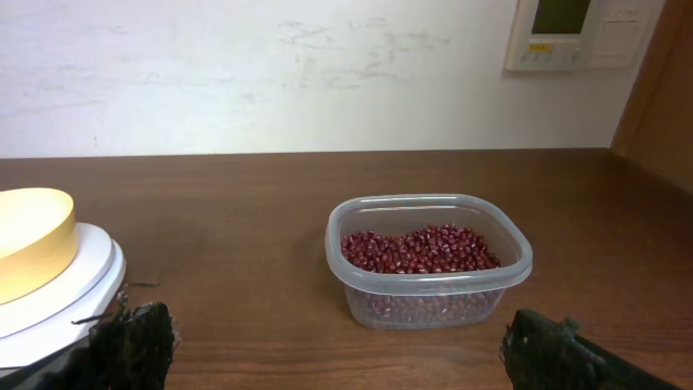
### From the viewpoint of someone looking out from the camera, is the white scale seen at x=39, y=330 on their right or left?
Left.

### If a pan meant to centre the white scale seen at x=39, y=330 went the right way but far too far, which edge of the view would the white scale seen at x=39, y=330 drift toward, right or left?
Right.

